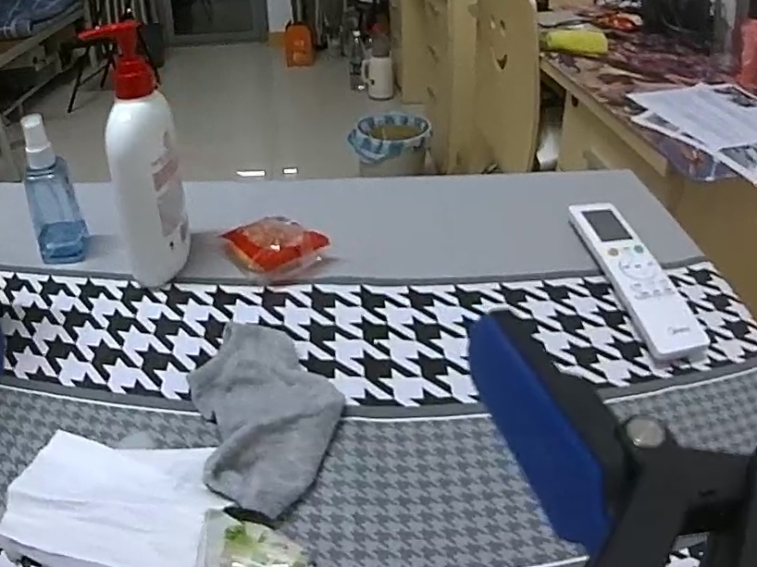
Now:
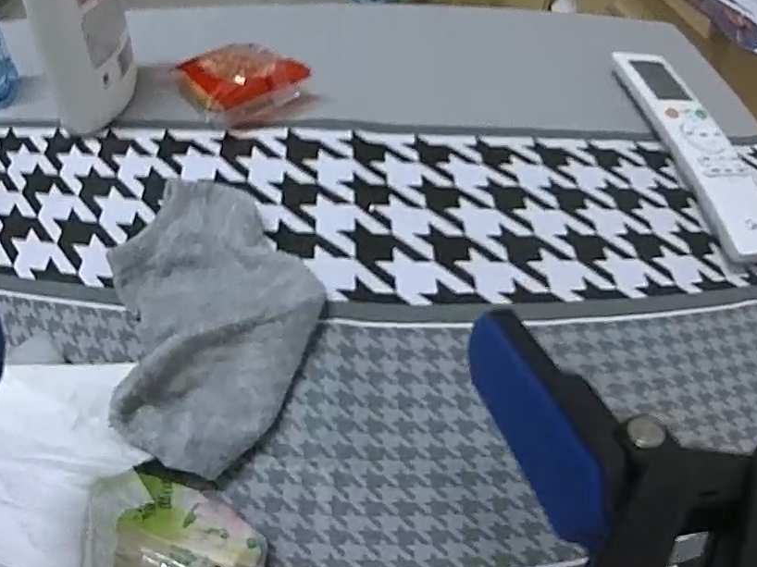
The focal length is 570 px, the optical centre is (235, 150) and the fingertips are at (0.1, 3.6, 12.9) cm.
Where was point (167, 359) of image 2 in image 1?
[241, 439]
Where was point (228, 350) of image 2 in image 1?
[281, 435]
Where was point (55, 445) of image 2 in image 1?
[166, 496]
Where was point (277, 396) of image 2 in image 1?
[313, 465]
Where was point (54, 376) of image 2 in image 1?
[154, 456]
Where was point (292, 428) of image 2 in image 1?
[324, 488]
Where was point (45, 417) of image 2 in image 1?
[154, 482]
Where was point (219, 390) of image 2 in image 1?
[275, 461]
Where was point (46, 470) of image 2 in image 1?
[167, 507]
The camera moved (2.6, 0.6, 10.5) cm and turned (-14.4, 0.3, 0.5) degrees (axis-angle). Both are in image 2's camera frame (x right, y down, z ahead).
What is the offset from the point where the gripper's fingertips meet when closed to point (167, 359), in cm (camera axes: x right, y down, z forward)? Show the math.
Match in image 1: (241, 439)
Lens distortion: too large to triangulate
Depth by eye: about 18.6 cm
Right of the camera: about -2.4 cm
Down from the camera: about 7.2 cm
Offset = (right, down, depth) - fingertips = (-2.4, 7.2, 18.6) - (0.1, 3.6, 12.9) = (-2.5, 3.6, 5.7) cm
Between the fingers? no
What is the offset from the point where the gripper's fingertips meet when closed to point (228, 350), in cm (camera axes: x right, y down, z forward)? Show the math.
Match in image 1: (281, 435)
Lens distortion: too large to triangulate
Depth by eye: about 20.2 cm
Right of the camera: about -0.3 cm
Down from the camera: about 7.4 cm
Offset = (right, down, depth) - fingertips = (-0.3, 7.4, 20.2) - (0.1, 3.6, 12.9) = (-0.4, 3.8, 7.3) cm
Between the fingers? no
